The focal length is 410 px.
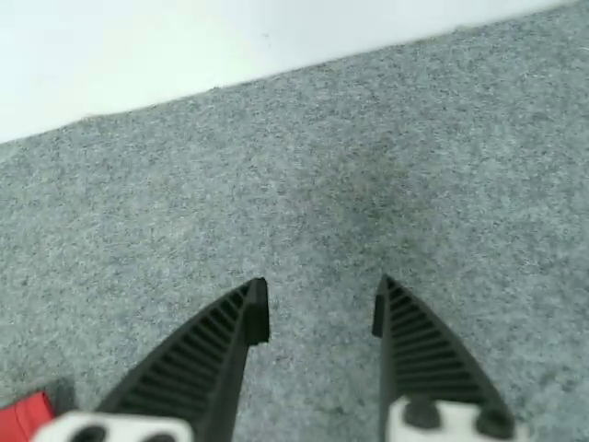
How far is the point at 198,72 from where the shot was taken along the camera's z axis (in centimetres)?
33.0

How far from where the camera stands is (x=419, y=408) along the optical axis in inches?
2.99

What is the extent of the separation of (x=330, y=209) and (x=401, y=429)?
0.239 meters

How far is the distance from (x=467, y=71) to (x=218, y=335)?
31.6 centimetres

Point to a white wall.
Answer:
(184, 47)

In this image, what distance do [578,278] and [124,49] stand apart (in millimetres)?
349

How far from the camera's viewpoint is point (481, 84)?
33.0cm

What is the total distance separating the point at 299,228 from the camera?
0.996ft

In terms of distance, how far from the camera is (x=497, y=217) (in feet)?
0.971

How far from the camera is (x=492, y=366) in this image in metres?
0.265

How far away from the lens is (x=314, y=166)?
31.9 centimetres

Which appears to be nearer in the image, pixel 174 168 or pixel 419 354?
pixel 419 354

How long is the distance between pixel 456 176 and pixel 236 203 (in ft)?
0.543

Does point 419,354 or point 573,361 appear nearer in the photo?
point 419,354

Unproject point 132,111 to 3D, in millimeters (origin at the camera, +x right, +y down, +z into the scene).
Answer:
(-132, -91, 346)

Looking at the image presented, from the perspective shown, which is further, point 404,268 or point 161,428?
point 404,268

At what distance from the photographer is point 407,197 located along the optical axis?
0.305 metres

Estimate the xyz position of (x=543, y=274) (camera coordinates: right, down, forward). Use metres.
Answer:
(0.169, 0.035, 0.281)
